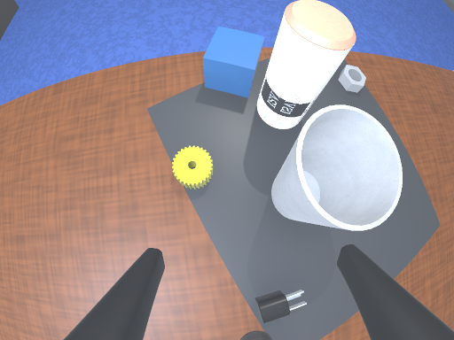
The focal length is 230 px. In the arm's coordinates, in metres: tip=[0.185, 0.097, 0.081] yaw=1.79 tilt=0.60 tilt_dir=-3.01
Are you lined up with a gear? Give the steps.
Gear: at (191, 160)
Spot straight below the gripper: (233, 243)
Error right in the picture ≈ -0.041 m
Error up in the picture ≈ 0.076 m
Picture right, in the arm's axes = (cos(yaw), sin(yaw)) = (cos(1.79), sin(1.79)) = (-0.217, 0.976)
Picture up, in the arm's axes = (-sin(yaw), cos(yaw)) = (-0.976, -0.217)
Move = error right × picture right + error up × picture up = -0.041 × (-0.217, 0.976) + 0.076 × (-0.976, -0.217) = (-0.065, -0.057) m
New position = tip + move = (0.185, 0.097) + (-0.065, -0.057) = (0.120, 0.040) m
Length of the move = √((-0.065)² + (-0.057)²) = 0.086 m
Lined up (within 0.02 m)? 0.086 ≥ 0.02, so no
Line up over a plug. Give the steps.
Plug: at (276, 305)
Spot straight below the gripper: (233, 243)
Error right in the picture ≈ 0.035 m
Error up in the picture ≈ -0.055 m
Picture right, in the arm's axes = (cos(yaw), sin(yaw)) = (cos(1.79), sin(1.79)) = (-0.217, 0.976)
Picture up, in the arm's axes = (-sin(yaw), cos(yaw)) = (-0.976, -0.217)
Move = error right × picture right + error up × picture up = 0.035 × (-0.217, 0.976) + (-0.055) × (-0.976, -0.217) = (0.046, 0.046) m
New position = tip + move = (0.185, 0.097) + (0.046, 0.046) = (0.231, 0.143) m
Length of the move = √(0.046² + 0.046²) = 0.065 m
Lined up before moving (within 0.02 m)? 0.065 ≥ 0.02, so no
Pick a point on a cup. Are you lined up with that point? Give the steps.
Cup: at (340, 172)
Spot straight below the gripper: (233, 243)
Error right in the picture ≈ 0.092 m
Error up in the picture ≈ 0.060 m
Picture right, in the arm's axes = (cos(yaw), sin(yaw)) = (cos(1.79), sin(1.79)) = (-0.217, 0.976)
Picture up, in the arm's axes = (-sin(yaw), cos(yaw)) = (-0.976, -0.217)
Move = error right × picture right + error up × picture up = 0.092 × (-0.217, 0.976) + 0.060 × (-0.976, -0.217) = (-0.079, 0.077) m
New position = tip + move = (0.185, 0.097) + (-0.079, 0.077) = (0.106, 0.174) m
Length of the move = √((-0.079)² + 0.077²) = 0.110 m
Lined up (within 0.02 m)? 0.110 ≥ 0.02, so no
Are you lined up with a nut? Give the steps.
Nut: at (348, 81)
Spot straight below the gripper: (233, 243)
Error right in the picture ≈ 0.148 m
Error up in the picture ≈ 0.187 m
Picture right, in the arm's axes = (cos(yaw), sin(yaw)) = (cos(1.79), sin(1.79)) = (-0.217, 0.976)
Picture up, in the arm's axes = (-sin(yaw), cos(yaw)) = (-0.976, -0.217)
Move = error right × picture right + error up × picture up = 0.148 × (-0.217, 0.976) + 0.187 × (-0.976, -0.217) = (-0.215, 0.104) m
New position = tip + move = (0.185, 0.097) + (-0.215, 0.104) = (-0.030, 0.201) m
Length of the move = √((-0.215)² + 0.104²) = 0.239 m
Lined up (within 0.02 m)? 0.239 ≥ 0.02, so no
